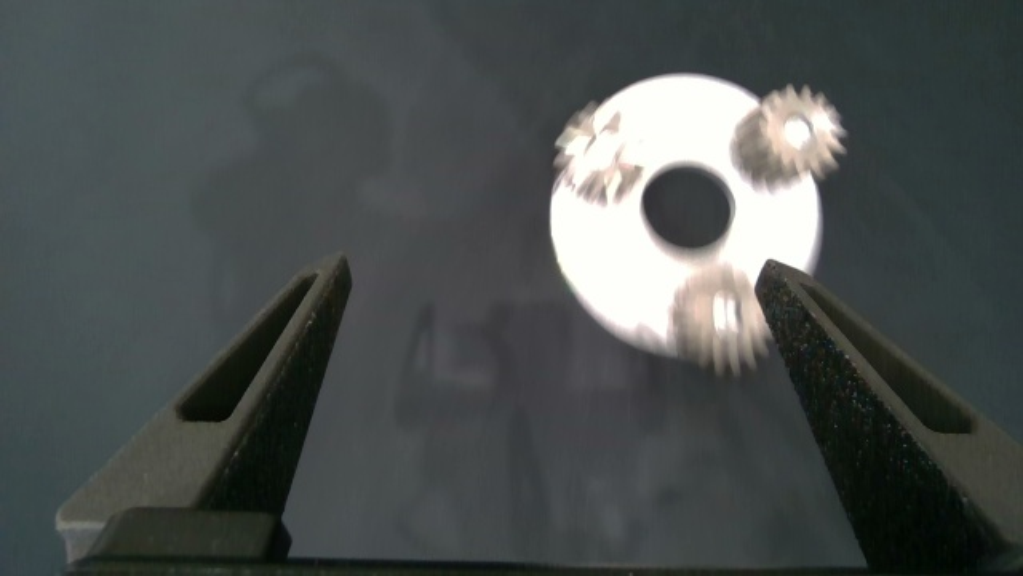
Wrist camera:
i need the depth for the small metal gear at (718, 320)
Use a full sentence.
The distance between the camera and the small metal gear at (718, 320) comes out to 9.7 in.
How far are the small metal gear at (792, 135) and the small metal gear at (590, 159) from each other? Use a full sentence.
Taking depth into account, the small metal gear at (792, 135) and the small metal gear at (590, 159) are 3.7 in apart.
